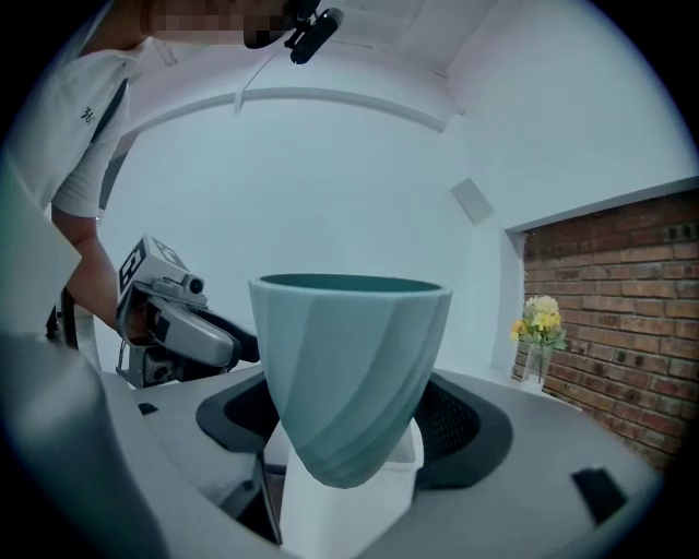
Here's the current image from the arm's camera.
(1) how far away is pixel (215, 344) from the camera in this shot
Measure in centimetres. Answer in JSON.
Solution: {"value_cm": 9.3}
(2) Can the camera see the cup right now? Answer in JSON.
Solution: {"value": true}
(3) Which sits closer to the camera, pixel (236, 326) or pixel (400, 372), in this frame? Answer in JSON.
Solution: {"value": "pixel (400, 372)"}
